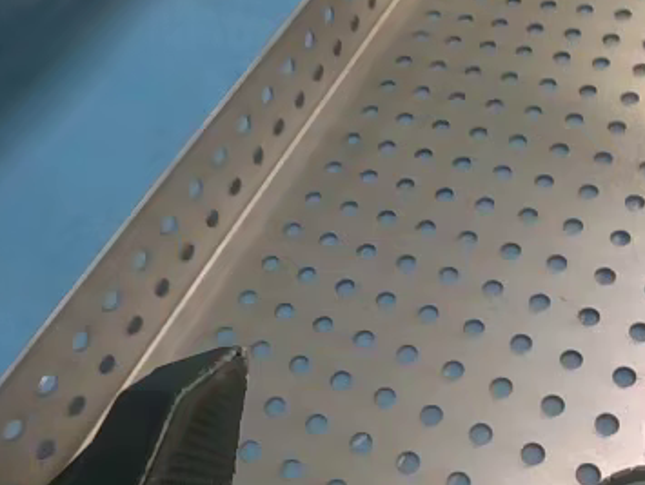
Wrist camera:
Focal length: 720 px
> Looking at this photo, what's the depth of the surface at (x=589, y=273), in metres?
0.205 m
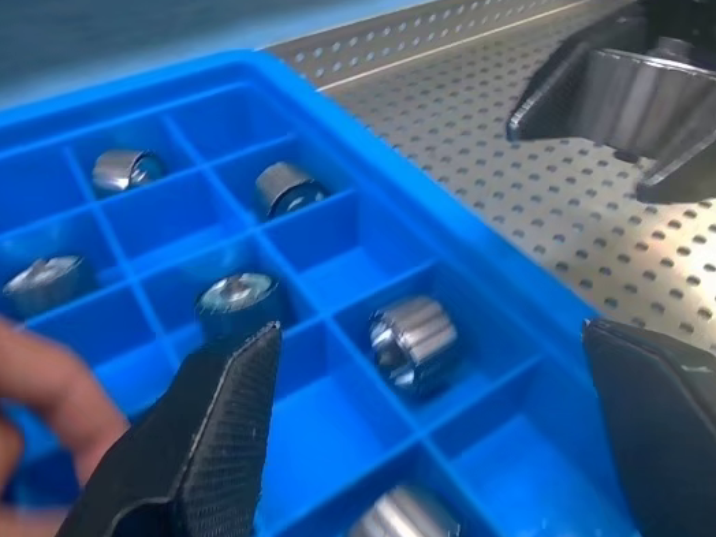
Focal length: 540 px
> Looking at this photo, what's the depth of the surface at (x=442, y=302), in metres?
0.211 m
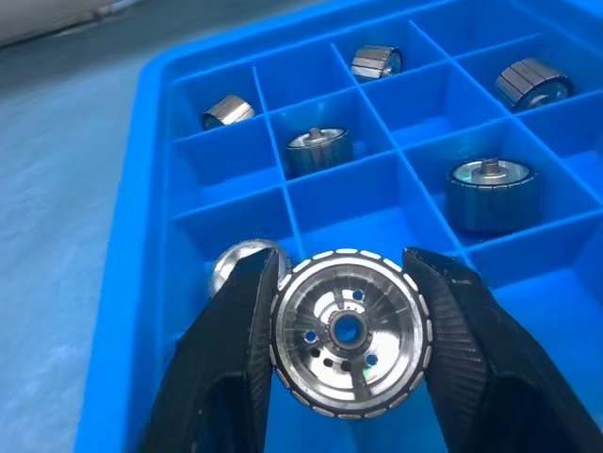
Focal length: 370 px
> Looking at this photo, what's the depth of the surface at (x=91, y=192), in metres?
0.259 m
